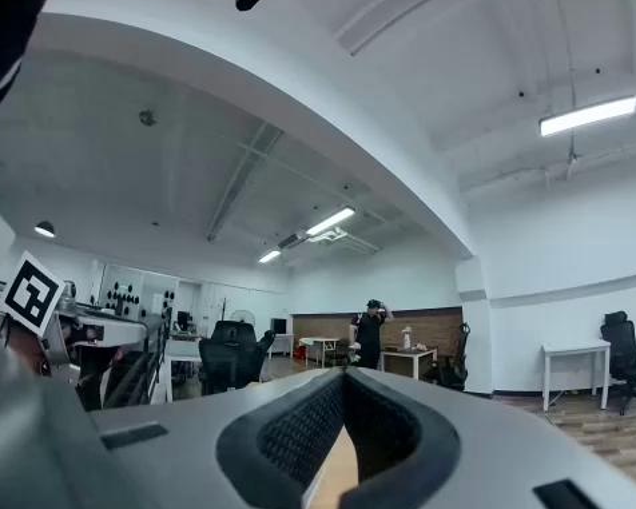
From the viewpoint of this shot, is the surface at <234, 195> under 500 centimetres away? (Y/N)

Y.

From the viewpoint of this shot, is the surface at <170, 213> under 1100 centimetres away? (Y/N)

Y.

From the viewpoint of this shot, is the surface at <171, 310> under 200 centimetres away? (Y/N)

N.

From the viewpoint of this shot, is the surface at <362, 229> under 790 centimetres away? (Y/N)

Y.

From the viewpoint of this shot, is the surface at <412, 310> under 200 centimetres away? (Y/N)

N.

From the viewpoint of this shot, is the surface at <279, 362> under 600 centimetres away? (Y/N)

Y.

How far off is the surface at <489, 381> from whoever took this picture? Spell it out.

One hundred eighty-nine centimetres.

